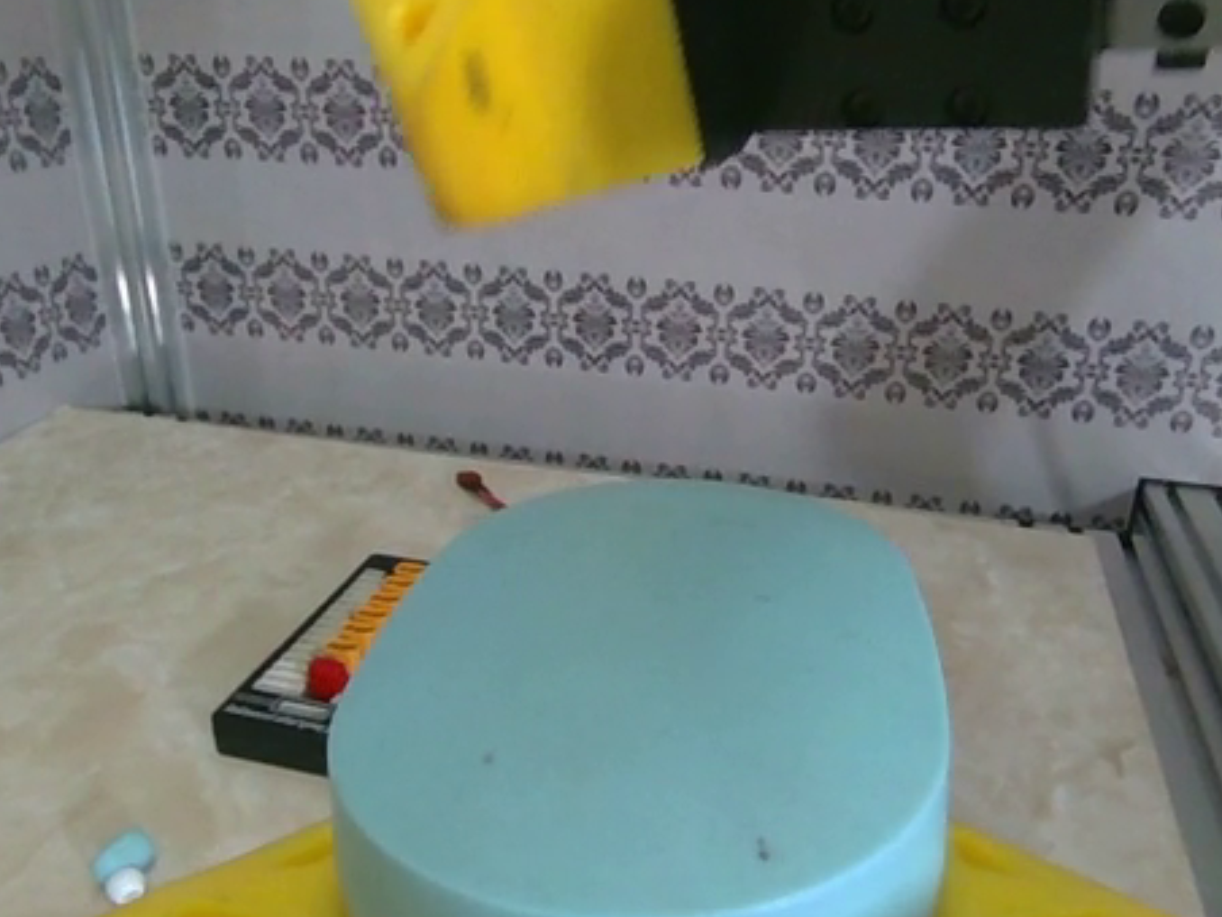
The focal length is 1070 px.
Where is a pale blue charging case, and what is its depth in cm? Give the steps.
Location: (642, 747)
Endpoints: (336, 803), (944, 803)
Size in pixels = 944 - 336 = 608 px
Physical size ~ 3.5 cm
Depth = focal length * physical size / size in pixels = 1070 * 3.5 / 608 = 6.2 cm
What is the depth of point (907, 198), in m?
0.66
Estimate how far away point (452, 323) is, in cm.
76.9
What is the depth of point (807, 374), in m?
0.72
